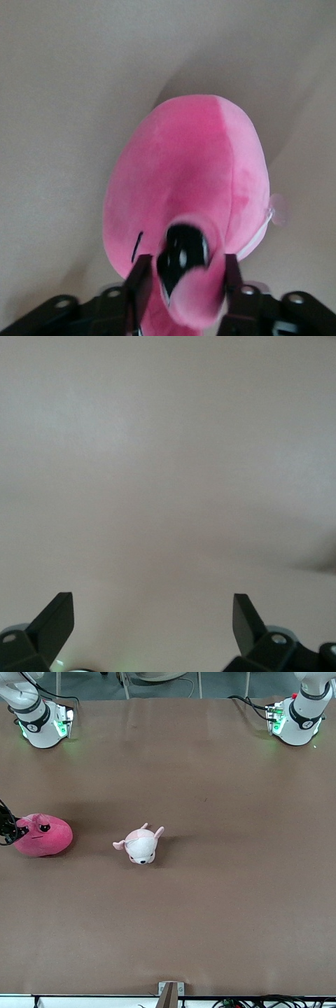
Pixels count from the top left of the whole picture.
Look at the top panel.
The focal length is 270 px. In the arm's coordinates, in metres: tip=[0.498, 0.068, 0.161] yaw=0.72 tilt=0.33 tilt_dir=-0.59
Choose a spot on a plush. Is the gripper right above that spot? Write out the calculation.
Plush: at (189, 203)
Where the gripper would land: (187, 267)
Offset right in the image ≈ 0.004 m
Offset up in the image ≈ 0.026 m
Image right, in the arm's axes = (cos(yaw), sin(yaw)) = (cos(0.72), sin(0.72)) = (0.752, 0.659)
Image up, in the arm's axes = (-sin(yaw), cos(yaw)) = (-0.659, 0.752)
Move = offset right × image right + offset up × image up = 0.004 × (0.752, 0.659) + 0.026 × (-0.659, 0.752) = (-0.014, 0.022) m
Goal = tip + move = (0.498, 0.068) + (-0.014, 0.022) = (0.484, 0.090) m
Length of the move = √((-0.014)² + 0.022²) = 0.026 m
Lined up (within 0.02 m)? 0.026 ≥ 0.02, so no
